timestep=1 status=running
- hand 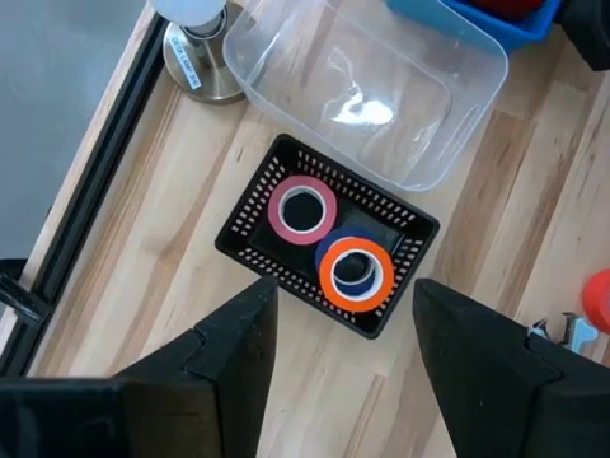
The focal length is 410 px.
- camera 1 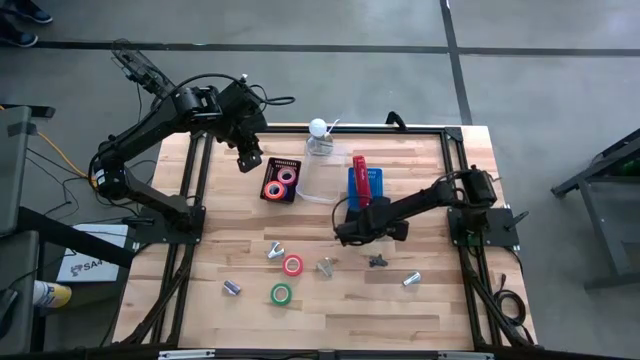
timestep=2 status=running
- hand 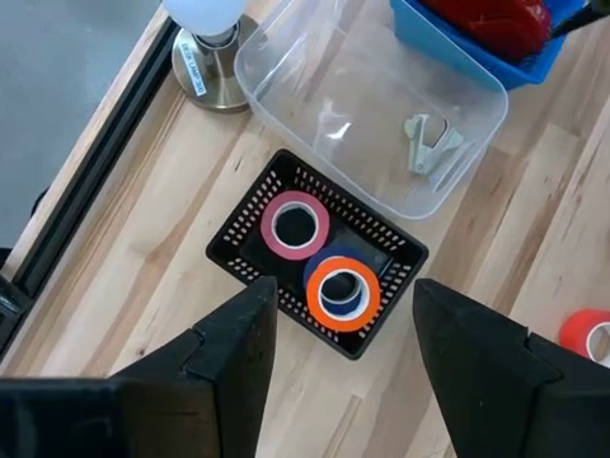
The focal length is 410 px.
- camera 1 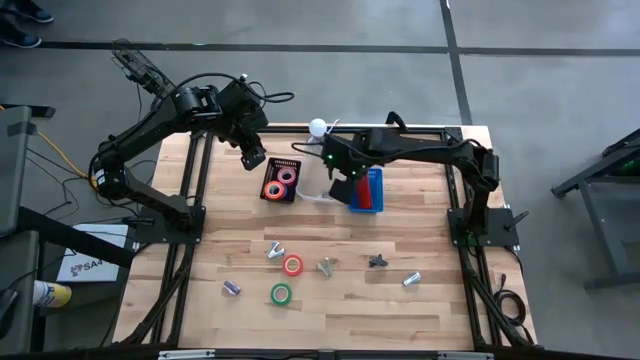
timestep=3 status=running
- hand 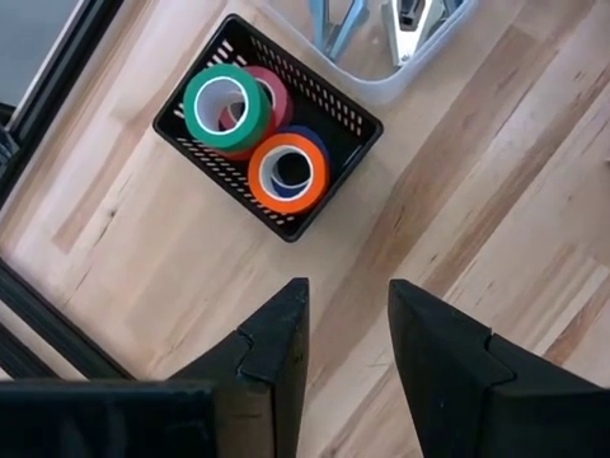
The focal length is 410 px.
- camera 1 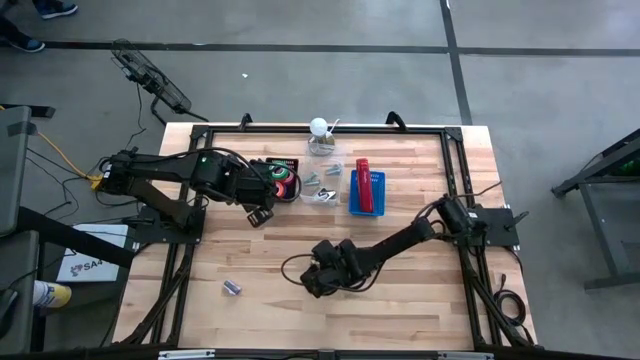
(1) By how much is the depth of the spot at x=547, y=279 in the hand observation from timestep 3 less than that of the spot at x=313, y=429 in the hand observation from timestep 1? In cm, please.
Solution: 5.4cm
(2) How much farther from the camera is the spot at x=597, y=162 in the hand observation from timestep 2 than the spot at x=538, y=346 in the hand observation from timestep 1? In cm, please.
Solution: 33.9cm
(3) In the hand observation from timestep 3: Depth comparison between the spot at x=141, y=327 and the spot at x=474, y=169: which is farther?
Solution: the spot at x=141, y=327
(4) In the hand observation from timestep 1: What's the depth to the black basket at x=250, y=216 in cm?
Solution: 36.6cm
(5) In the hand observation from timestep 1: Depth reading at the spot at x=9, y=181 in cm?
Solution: 128.1cm
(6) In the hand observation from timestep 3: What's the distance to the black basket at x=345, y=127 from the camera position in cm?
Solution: 35.1cm
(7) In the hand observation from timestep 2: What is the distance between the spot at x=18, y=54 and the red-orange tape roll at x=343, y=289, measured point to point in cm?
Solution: 145.8cm
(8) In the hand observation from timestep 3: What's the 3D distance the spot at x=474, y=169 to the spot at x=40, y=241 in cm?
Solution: 42.4cm
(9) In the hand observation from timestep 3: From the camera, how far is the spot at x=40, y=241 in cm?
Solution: 42.1cm
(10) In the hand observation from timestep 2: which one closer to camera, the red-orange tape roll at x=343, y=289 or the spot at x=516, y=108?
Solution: the red-orange tape roll at x=343, y=289
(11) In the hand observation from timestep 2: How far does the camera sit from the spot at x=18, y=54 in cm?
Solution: 129.9cm
